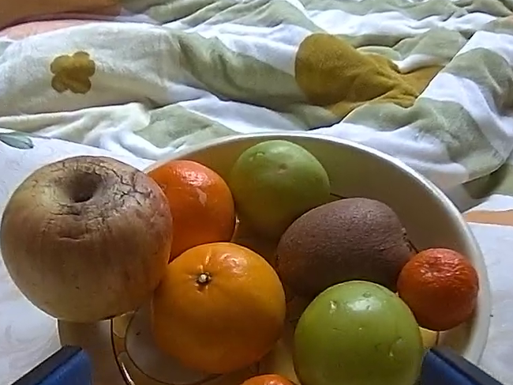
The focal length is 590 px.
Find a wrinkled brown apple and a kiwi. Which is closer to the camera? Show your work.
Wrinkled brown apple: at (87, 226), depth ≈ 20.8 cm
Kiwi: at (342, 240), depth ≈ 25.7 cm
Comparison: 20.8 < 25.7
Answer: wrinkled brown apple
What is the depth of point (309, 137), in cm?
32.3
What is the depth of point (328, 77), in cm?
67.1
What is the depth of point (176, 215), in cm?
26.8
